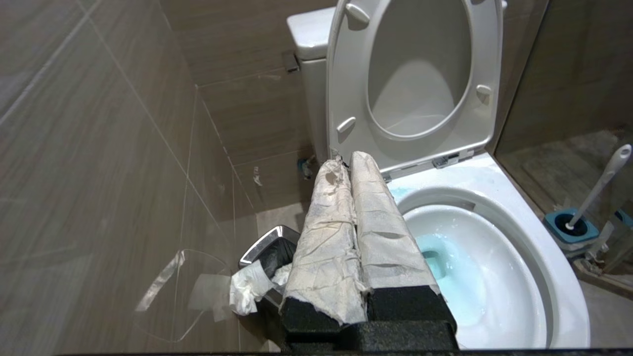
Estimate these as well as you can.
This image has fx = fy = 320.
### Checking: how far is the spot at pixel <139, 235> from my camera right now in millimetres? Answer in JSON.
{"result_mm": 397}

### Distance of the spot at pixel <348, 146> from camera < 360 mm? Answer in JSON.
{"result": false}

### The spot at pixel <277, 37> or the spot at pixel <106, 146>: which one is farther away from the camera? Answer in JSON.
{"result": "spot at pixel <277, 37>"}

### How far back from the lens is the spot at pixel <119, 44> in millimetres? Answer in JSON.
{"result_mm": 457}

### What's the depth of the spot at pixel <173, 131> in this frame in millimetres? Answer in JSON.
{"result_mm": 605}

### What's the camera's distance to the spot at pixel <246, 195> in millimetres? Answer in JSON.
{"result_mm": 1191}

